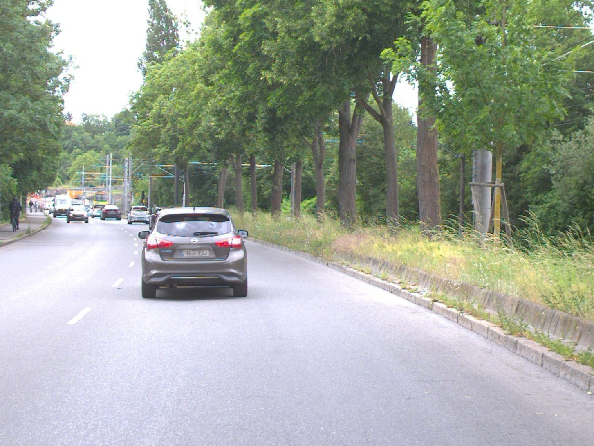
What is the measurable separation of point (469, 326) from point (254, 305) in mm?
4760

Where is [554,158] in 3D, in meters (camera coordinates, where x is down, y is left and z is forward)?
(-3.11, -12.56, 68.21)

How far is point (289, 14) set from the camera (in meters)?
38.0

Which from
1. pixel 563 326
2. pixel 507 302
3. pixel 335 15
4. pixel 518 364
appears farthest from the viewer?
pixel 335 15

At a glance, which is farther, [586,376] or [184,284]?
[184,284]

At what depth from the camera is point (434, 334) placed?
54.3 feet

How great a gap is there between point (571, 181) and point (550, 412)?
182 feet

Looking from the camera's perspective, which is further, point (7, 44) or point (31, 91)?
point (31, 91)

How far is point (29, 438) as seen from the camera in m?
9.15

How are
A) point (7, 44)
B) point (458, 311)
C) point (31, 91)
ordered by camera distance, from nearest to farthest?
1. point (458, 311)
2. point (7, 44)
3. point (31, 91)

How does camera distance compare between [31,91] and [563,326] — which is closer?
[563,326]

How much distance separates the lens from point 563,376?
41.3ft

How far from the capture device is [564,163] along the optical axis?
222ft

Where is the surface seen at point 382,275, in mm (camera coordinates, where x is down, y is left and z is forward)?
(1054, -1725, 28430)

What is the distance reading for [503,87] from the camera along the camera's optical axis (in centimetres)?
2884

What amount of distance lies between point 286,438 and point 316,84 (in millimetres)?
31084

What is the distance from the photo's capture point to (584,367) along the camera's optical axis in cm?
1214

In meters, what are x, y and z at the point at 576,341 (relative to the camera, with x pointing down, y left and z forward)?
(1.19, -2.82, 14.16)

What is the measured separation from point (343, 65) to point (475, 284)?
1766 cm

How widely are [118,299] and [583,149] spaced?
148 ft

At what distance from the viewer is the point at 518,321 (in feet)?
49.5

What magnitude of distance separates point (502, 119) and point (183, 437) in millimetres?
20384

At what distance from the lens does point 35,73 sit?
217ft
